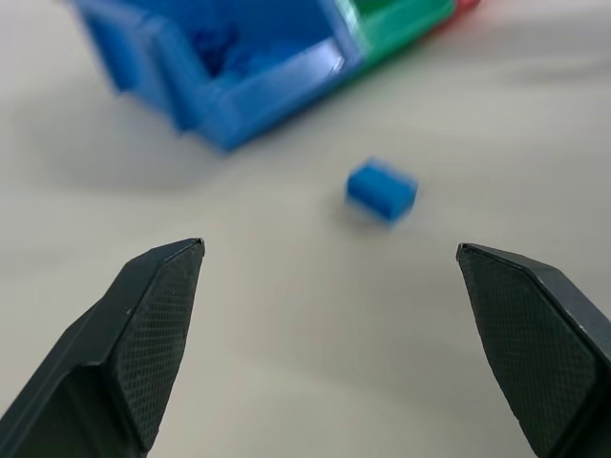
What's the actual width across the blue block at column 381, row 190, in meters? Answer in a sentence. -> It's about 0.036 meters across.
If I'm looking through this camera, how far away is the blue block at column 381, row 190, in meters? Tell me briefly. -> About 0.189 meters from the camera.
